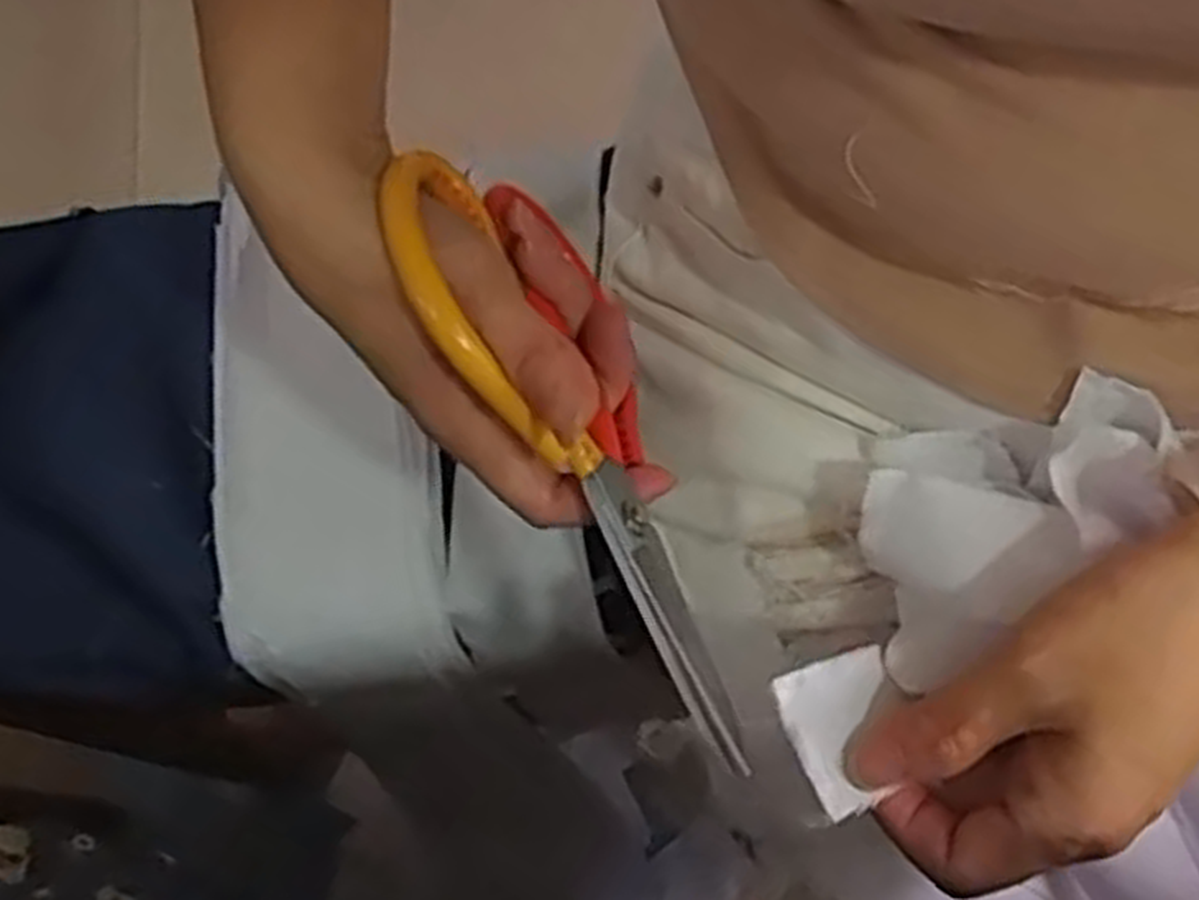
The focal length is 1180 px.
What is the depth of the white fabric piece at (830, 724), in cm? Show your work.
Endpoints: (818, 661), (869, 809)
Real span ≈ 4.3 cm
Span in the image = √((869 − 818)² + (809 − 661)²) = 157 px
Depth = focal length × real span / span in the image = 1180 × 4.3 / 157 = 32.3 cm
